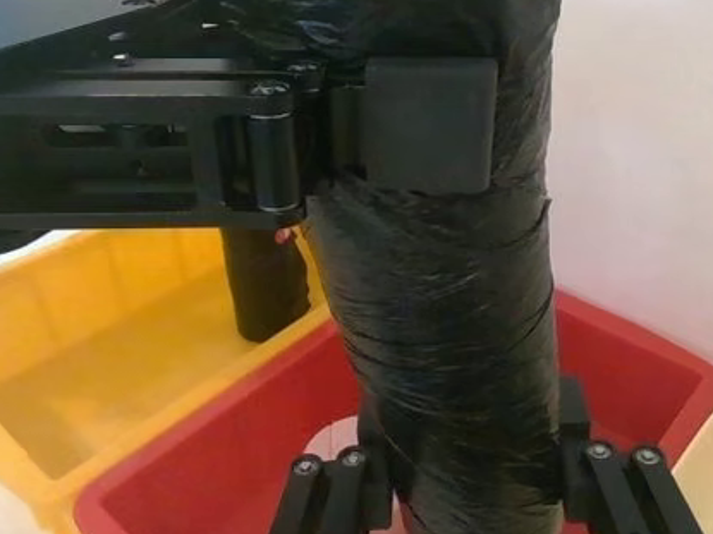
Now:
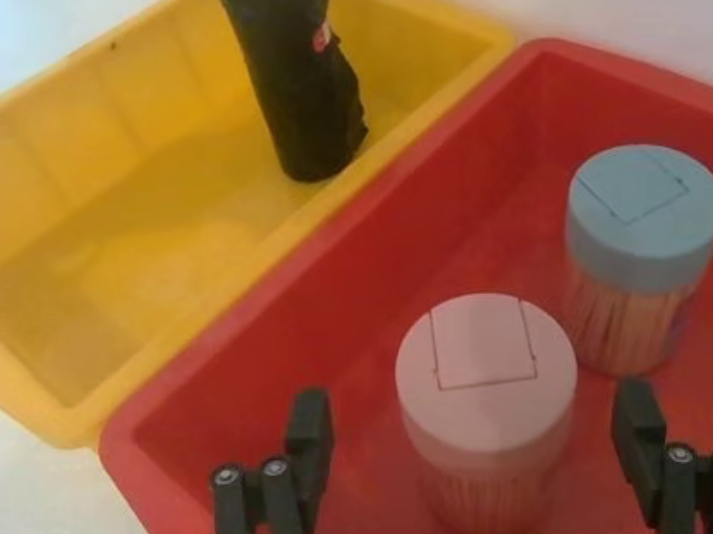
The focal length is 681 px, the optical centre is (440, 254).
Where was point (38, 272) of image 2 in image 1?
[21, 395]
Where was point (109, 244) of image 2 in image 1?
[85, 378]
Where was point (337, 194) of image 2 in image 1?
[277, 344]
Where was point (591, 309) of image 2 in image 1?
hidden
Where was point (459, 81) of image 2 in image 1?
hidden
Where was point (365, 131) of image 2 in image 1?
[308, 305]
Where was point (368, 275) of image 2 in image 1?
[293, 408]
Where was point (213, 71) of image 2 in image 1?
[194, 250]
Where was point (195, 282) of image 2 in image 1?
[153, 412]
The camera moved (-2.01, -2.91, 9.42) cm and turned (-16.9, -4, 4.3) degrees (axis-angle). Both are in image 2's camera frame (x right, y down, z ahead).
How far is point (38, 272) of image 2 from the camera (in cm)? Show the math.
Same point in image 1: (21, 395)
Lens distortion: small
Without the rotation = (21, 395) rotated by (16.9, 4, -4.3) degrees = (96, 218)
Disparity in x = 96 - 38 = 58 px
Pixels from centre = 96 - 440 = -344 px
Depth = (focal length × move right - pixels from centre × move ahead) / disparity = (681 × (-2.01) - (-344) × 9.42) / 58 = (-1368.81 - (-3240.48)) / 58 = 1871.67 / 58 = 32.3 cm
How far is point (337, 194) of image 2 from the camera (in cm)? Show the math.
Same point in image 1: (277, 344)
Lens distortion: small
Without the rotation = (277, 344) rotated by (16.9, 4, -4.3) degrees = (326, 152)
Disparity in y = 152 - 194 = -42 px
Pixels from centre = 152 - 254 = -102 px
Depth = (focal length × move down - pixels from centre × move ahead) / disparity = (681 × (-2.91) - (-102) × 9.42) / (-42) = (-1981.71 - (-960.84)) / (-42) = -1020.87 / (-42) = 24.3 cm
